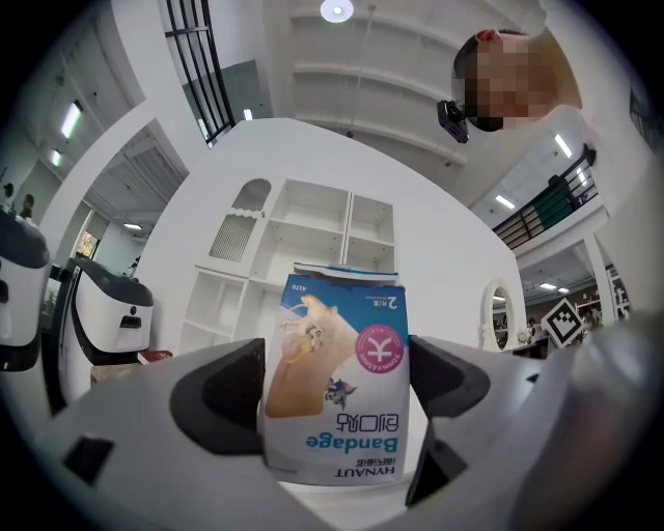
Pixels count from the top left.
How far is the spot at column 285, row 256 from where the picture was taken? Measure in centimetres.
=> Roughly 95.8 cm.
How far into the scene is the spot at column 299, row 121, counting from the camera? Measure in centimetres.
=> Roughly 176.6 cm.
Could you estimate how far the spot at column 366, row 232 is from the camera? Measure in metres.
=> Roughly 1.115 m.
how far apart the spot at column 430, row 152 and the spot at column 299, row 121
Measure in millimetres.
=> Roughly 4281 mm.
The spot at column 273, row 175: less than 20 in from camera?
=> Nope.
